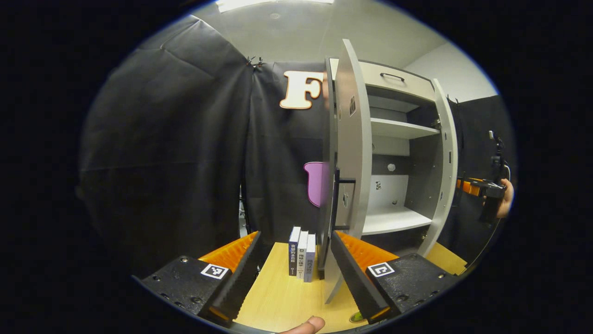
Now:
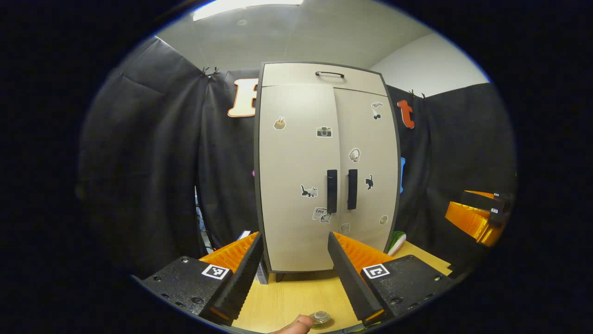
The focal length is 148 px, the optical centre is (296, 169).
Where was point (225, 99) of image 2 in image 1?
[275, 89]
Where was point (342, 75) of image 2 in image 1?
[402, 79]
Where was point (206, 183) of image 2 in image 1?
[253, 176]
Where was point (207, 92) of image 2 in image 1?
[254, 81]
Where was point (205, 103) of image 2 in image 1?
[252, 92]
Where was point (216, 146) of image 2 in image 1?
[266, 137]
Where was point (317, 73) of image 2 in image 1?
[381, 74]
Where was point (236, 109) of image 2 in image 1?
[289, 101]
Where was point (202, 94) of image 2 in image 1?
[249, 83]
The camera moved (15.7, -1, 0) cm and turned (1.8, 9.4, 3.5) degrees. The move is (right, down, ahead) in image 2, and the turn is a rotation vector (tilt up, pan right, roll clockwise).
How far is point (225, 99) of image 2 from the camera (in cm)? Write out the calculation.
In image 1: (275, 89)
Lens distortion: too large to triangulate
Estimated depth ≈ 74.2 cm
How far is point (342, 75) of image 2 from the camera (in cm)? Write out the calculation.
In image 1: (402, 79)
Lens distortion: too large to triangulate
Estimated depth ≈ 45.5 cm
